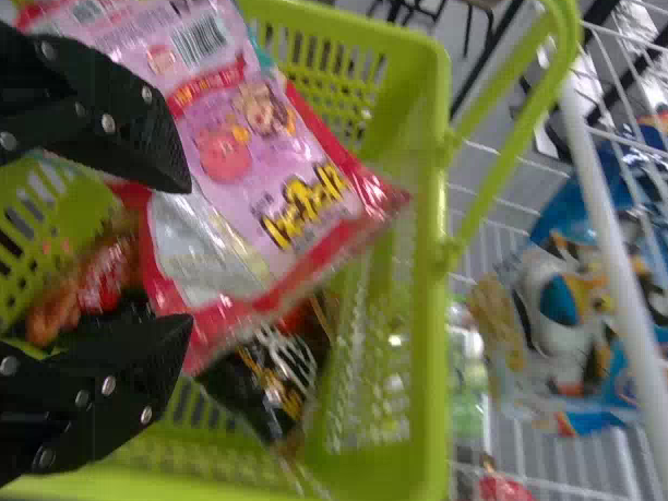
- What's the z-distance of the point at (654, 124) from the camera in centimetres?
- About 37.7 centimetres.
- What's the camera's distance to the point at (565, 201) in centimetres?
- Estimated at 44.2 centimetres.
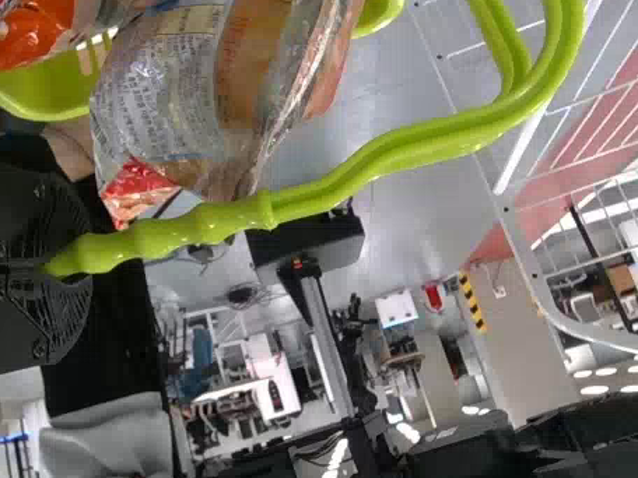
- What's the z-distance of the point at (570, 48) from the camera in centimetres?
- About 16.0 centimetres.
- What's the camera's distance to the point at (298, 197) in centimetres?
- Estimated at 15.6 centimetres.
